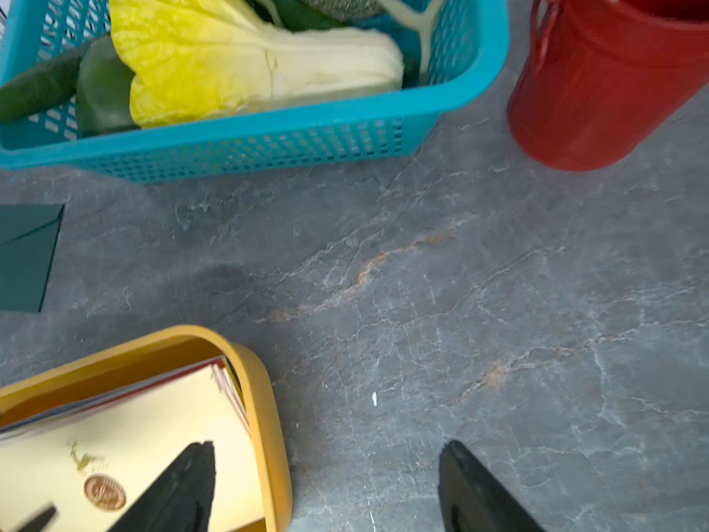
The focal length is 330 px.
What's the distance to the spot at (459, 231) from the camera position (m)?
0.260 metres.
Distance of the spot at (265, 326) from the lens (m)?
0.267 metres.
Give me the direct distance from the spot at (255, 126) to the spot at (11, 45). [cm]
23.5 centimetres.
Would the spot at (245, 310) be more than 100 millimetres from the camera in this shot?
Yes.
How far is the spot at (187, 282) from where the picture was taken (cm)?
28.6 centimetres.
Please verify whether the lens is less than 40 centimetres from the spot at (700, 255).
Yes.
